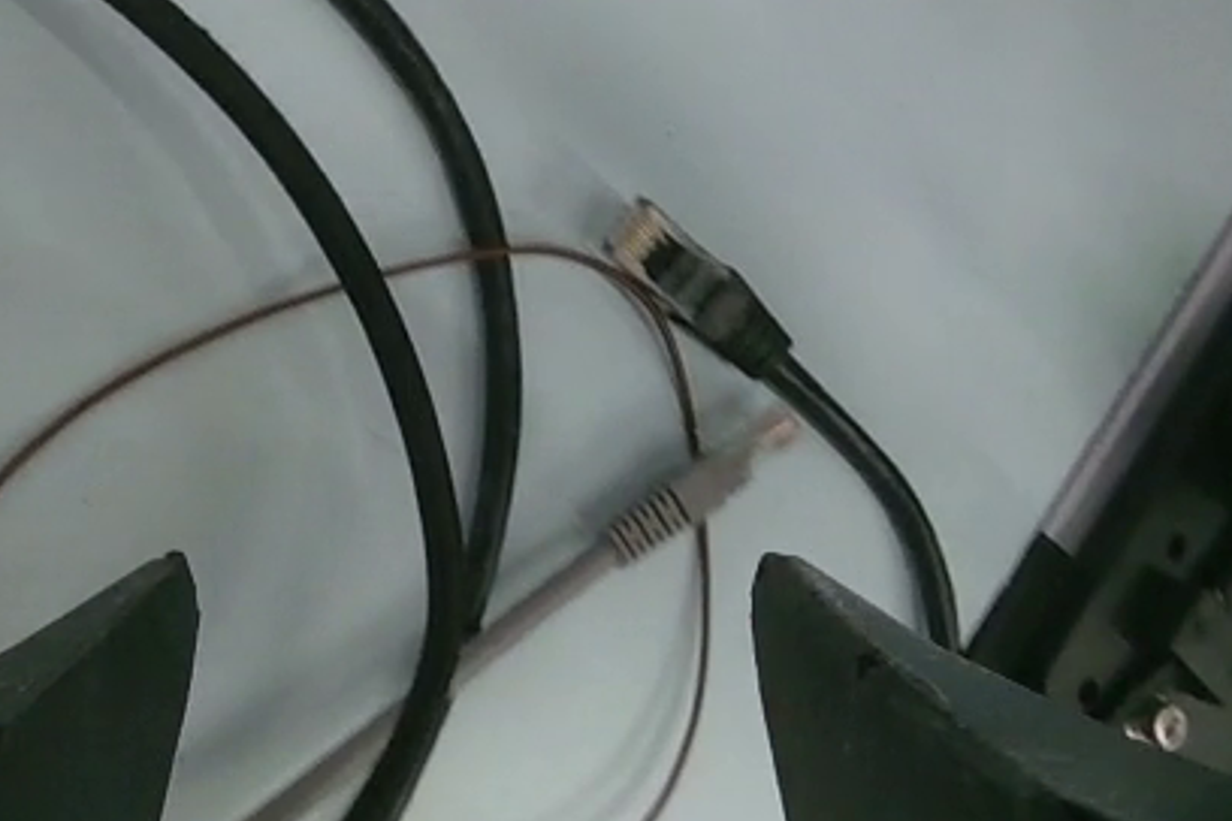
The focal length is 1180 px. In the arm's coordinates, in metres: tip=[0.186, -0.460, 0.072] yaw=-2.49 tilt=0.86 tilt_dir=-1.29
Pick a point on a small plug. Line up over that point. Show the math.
Small plug: pixel (686, 270)
Spot straight below the gripper: (343, 519)
Error right in the image ≈ 0.060 m
Error up in the image ≈ 0.042 m
Image right, in the arm's axes = (cos(yaw), sin(yaw)) = (cos(-2.49), sin(-2.49)) = (-0.795, -0.606)
Image up, in the arm's axes = (-sin(yaw), cos(yaw)) = (0.606, -0.795)
Move = error right × image right + error up × image up = 0.060 × (-0.795, -0.606) + 0.042 × (0.606, -0.795) = (-0.022, -0.070) m
Goal = tip + move = (0.186, -0.460) + (-0.022, -0.070) = (0.164, -0.530) m
Distance to move = √((-0.022)² + (-0.070)²) = 0.073 m
Lined up before the move (within 0.02 m)? 0.073 ≥ 0.02, so no
